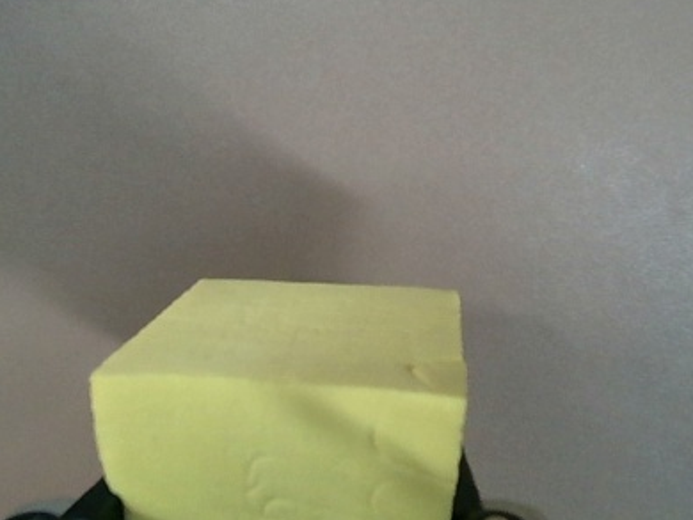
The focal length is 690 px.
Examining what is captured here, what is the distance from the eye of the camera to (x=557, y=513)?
0.241 metres

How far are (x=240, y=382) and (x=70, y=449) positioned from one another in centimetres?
16.4

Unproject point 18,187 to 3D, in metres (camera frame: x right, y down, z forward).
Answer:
(-0.108, -0.024, 0.224)

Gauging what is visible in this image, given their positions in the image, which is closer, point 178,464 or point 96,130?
point 178,464

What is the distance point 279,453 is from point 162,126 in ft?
0.434

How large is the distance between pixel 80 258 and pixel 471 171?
131 millimetres

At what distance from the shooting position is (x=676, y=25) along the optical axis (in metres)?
0.197

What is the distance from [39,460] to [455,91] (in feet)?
0.639

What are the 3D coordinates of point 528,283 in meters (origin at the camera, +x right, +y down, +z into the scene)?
(0.058, 0.007, 0.220)

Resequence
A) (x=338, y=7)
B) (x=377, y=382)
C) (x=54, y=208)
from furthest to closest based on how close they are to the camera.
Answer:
(x=54, y=208) → (x=338, y=7) → (x=377, y=382)

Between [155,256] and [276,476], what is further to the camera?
[155,256]

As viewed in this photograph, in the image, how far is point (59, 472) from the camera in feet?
0.826

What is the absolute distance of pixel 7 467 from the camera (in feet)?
0.829

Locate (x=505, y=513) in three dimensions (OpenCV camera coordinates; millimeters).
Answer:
(27, 43, 119)

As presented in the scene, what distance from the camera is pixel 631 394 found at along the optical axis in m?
0.228

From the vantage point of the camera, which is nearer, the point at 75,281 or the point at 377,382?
the point at 377,382

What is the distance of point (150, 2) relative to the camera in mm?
206

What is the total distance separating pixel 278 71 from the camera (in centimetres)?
20.8

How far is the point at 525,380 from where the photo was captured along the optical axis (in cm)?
22.9

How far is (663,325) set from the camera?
0.221 m

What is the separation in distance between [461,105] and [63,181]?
13.0 centimetres

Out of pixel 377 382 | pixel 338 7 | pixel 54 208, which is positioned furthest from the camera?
pixel 54 208

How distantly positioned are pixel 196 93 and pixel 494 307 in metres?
0.117
